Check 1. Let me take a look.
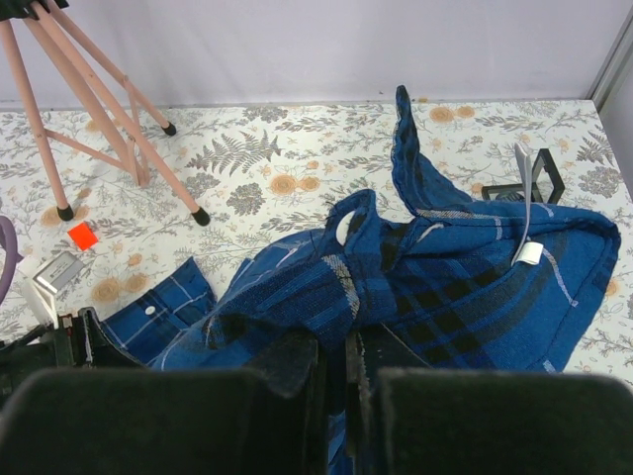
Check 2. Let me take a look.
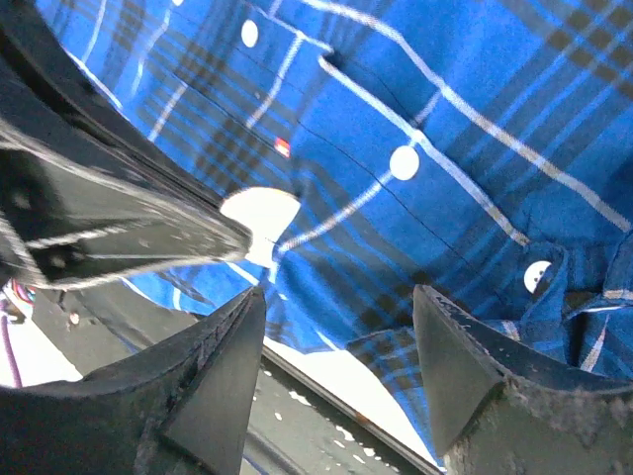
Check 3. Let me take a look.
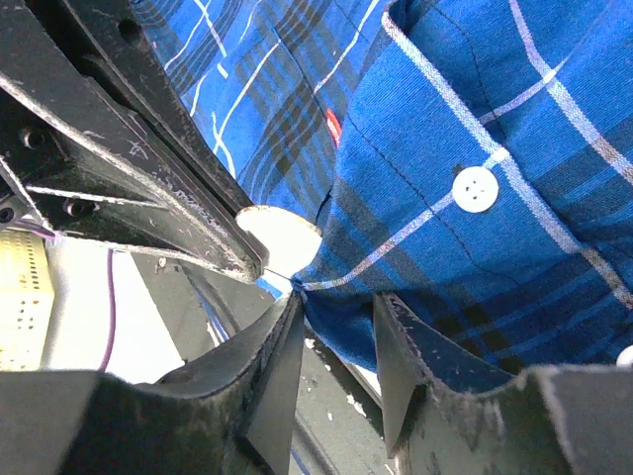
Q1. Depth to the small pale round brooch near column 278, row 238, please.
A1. about 13.5 cm

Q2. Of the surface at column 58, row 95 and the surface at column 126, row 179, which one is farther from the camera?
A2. the surface at column 126, row 179

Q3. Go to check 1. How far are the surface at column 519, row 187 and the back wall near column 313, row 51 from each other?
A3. about 38.5 cm

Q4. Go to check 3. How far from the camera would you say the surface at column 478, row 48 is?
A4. about 12.1 cm

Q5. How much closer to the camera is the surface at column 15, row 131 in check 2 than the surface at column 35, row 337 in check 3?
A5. 54.3 cm

